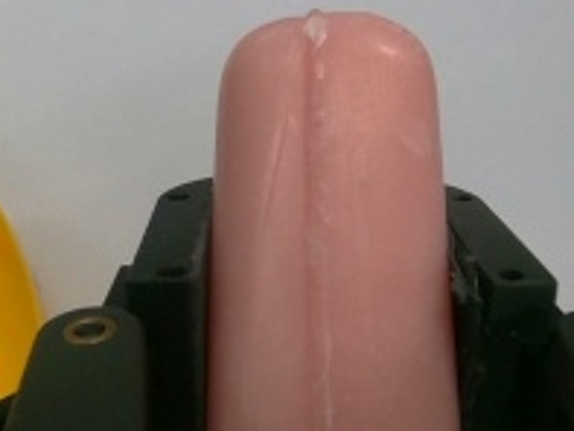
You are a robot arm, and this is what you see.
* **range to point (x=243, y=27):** 285 millimeters
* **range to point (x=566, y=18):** 315 millimeters
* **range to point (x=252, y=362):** 78 millimeters
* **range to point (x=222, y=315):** 84 millimeters
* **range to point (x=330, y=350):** 76 millimeters
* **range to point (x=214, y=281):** 88 millimeters
